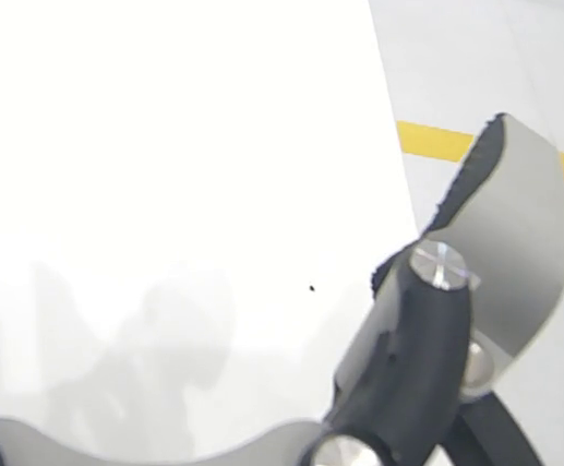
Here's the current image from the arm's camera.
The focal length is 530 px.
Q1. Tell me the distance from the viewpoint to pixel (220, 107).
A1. approximately 26.7 cm

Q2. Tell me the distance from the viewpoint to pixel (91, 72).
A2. approximately 24.6 cm

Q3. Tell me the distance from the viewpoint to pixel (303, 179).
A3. approximately 26.9 cm

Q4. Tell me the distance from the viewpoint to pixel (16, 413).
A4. approximately 18.7 cm

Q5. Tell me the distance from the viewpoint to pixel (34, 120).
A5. approximately 22.6 cm

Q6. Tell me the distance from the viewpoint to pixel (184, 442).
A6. approximately 20.7 cm

